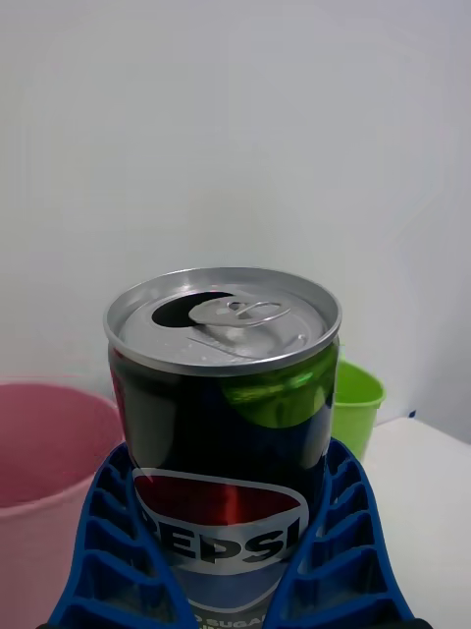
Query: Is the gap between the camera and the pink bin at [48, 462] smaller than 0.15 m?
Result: No
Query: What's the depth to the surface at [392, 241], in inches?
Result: 25.8 in
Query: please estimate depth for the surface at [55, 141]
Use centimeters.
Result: 32.4 cm
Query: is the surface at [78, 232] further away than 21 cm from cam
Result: Yes
